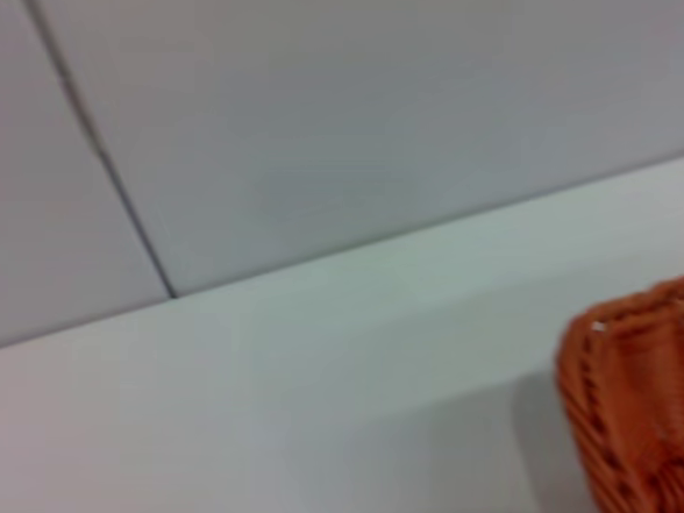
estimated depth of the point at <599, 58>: 40 cm
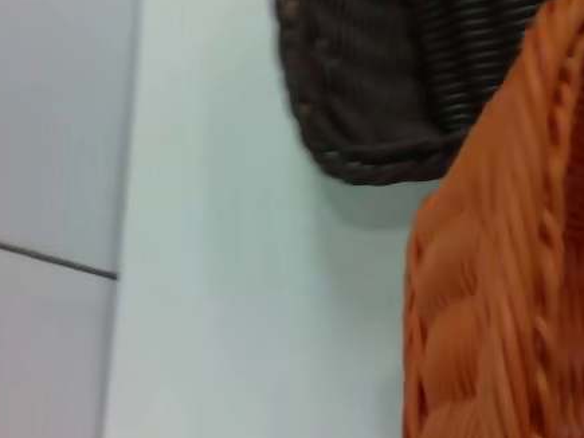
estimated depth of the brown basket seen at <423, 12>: 40 cm
